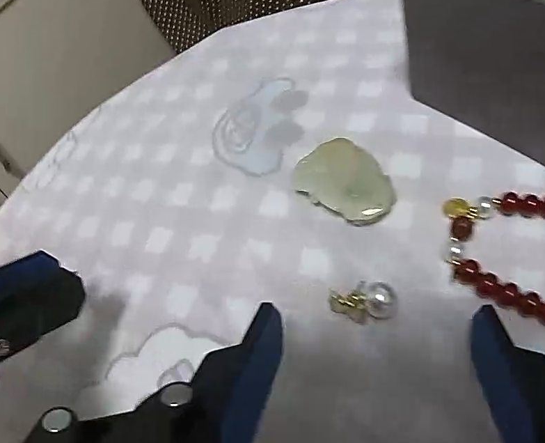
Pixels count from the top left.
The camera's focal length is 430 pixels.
the point at 127,26 camera distance:
29.8 inches
the point at 542,322 distance from viewpoint:
4.3 inches
the point at 149,425 z distance from camera:
2.8 inches
Euclidean the point at 127,26–the point at 514,59:
31.9 inches
the point at 454,91/the point at 514,59 closer to camera:
the point at 514,59
